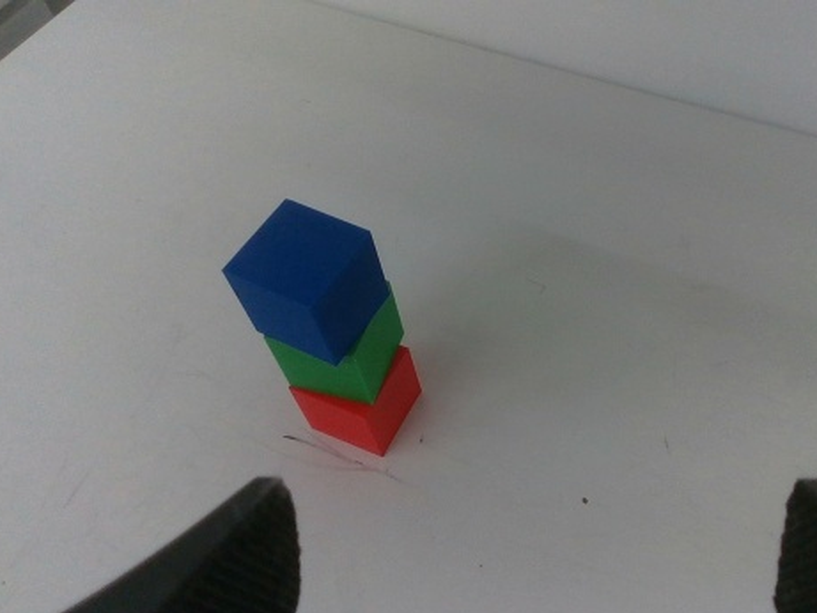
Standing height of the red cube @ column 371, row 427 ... 4.9 centimetres
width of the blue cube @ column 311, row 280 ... 6.7 centimetres
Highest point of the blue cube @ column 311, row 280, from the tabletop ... 15.8 centimetres
